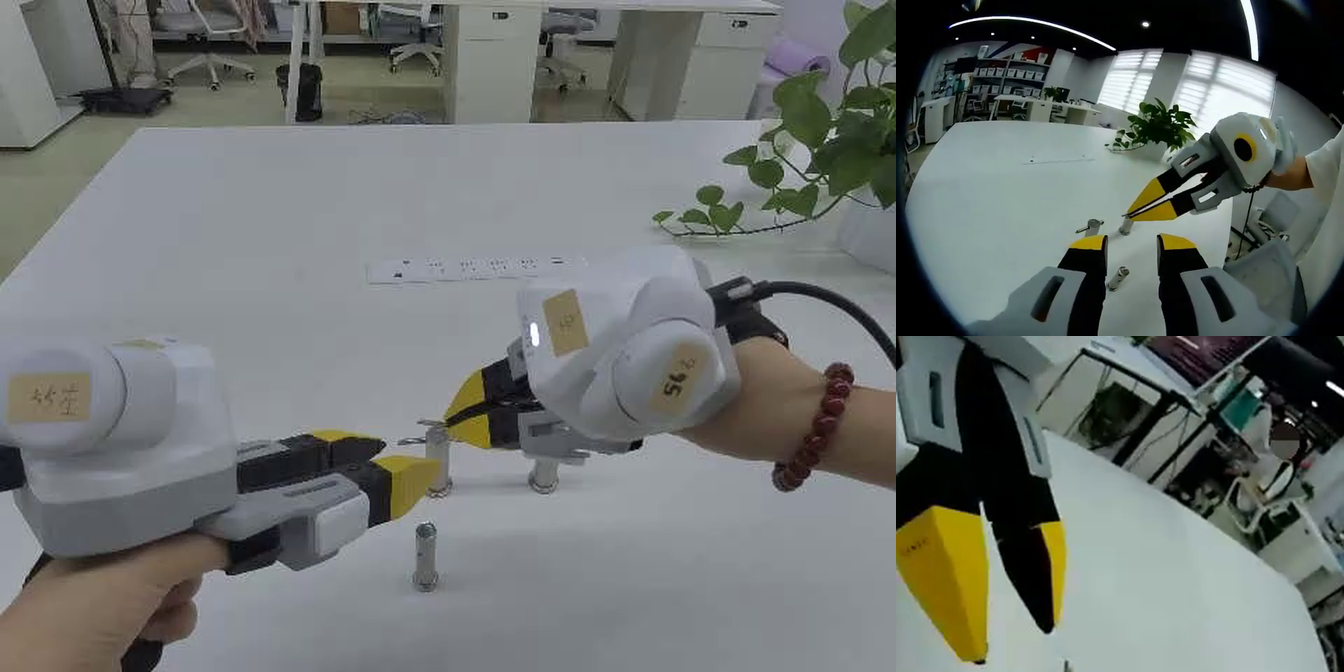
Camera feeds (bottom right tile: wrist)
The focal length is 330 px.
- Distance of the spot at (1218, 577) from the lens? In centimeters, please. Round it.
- 58 cm
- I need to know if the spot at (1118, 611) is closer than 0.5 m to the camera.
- yes
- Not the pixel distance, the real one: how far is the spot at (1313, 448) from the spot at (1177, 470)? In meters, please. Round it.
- 4.64 m
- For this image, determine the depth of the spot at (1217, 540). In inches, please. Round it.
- 27 in
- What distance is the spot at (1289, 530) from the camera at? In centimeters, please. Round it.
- 321 cm
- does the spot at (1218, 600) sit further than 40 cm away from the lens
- yes
